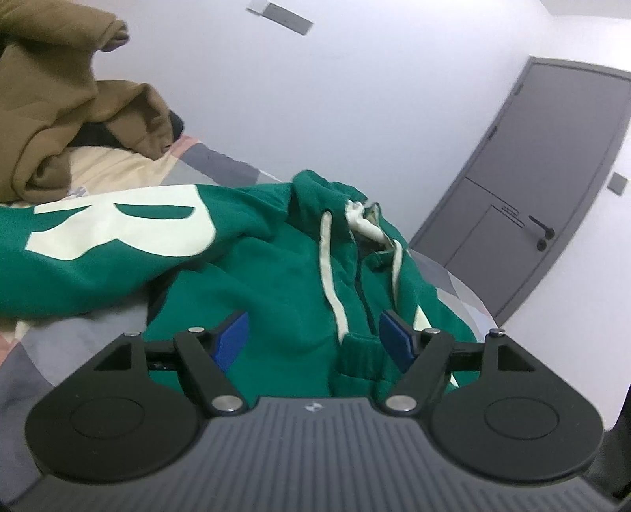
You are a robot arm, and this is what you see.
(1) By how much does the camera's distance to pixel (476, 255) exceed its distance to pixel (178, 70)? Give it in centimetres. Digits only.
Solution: 28.5
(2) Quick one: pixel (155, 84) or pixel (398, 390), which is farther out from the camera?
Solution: pixel (155, 84)
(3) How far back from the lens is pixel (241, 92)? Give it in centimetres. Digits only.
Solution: 133.2
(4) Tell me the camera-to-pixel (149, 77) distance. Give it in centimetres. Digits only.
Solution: 116.1
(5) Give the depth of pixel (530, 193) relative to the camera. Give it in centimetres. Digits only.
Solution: 123.9
